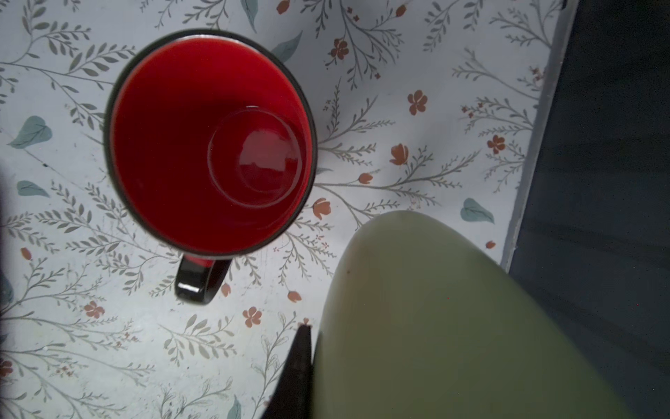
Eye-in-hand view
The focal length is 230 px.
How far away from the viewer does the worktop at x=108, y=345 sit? About 19.7 cm from the camera.
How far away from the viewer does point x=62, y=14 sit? About 16.4 cm from the camera.
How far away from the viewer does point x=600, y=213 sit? About 18.2 cm from the camera.
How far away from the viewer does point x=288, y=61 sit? About 17.6 cm from the camera.
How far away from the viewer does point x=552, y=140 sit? About 22.9 cm from the camera.
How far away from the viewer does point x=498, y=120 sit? About 18.9 cm from the camera.
